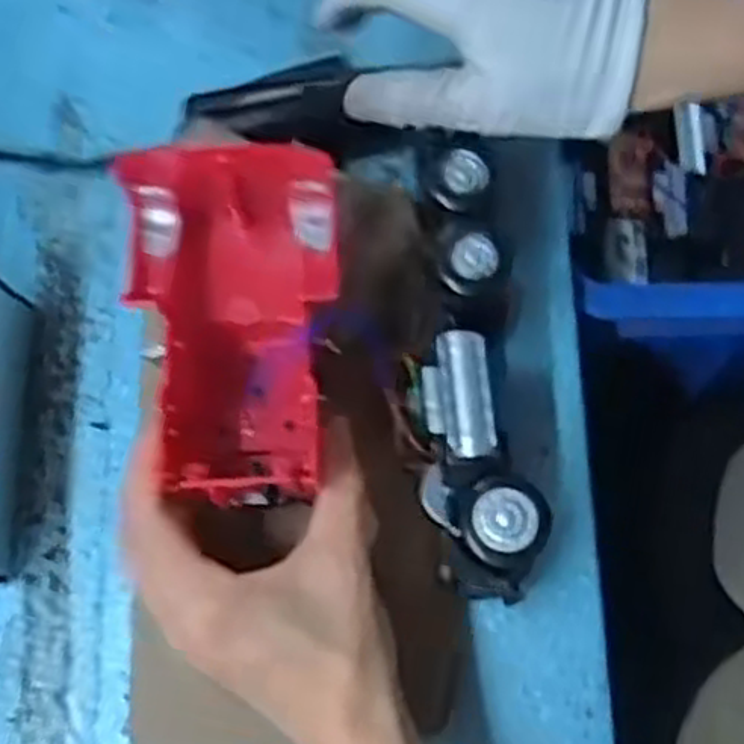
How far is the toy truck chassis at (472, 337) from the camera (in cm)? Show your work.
Edges: (433, 133), (508, 604)
Actual size: about 20.2 cm
Size in pixels = sqrt((508 - 433)^2 + (604 - 133)^2) = 477 px
Focal length: about 1010 px
Depth = focal length * actual size / size in pixels = 1010 * 20.2 / 477 = 42.8 cm
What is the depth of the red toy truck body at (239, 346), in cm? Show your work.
Edges: (223, 144), (235, 507)
Actual size: about 13.3 cm
Size in pixels = sqrt((235 - 223)^2 + (507 - 144)^2) = 363 px
Depth = focal length * actual size / size in pixels = 1010 * 13.3 / 363 = 37.0 cm
